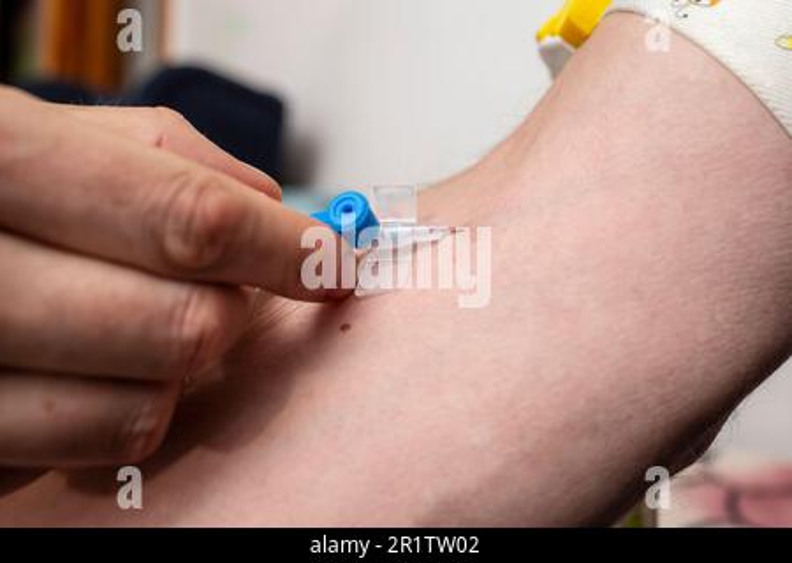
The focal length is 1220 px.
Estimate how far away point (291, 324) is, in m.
0.234
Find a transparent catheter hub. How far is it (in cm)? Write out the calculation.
Pixel: (381, 217)
Endpoints: (314, 213), (453, 229)
Span in the image = √((453 - 314)² + (229 - 213)²) = 140 px
Physical span ≈ 2.8 cm
Depth = focal length · physical span / span in the image = 1220 · 2.8 / 140 = 24.4 cm
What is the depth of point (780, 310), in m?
0.227
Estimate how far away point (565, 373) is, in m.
0.217
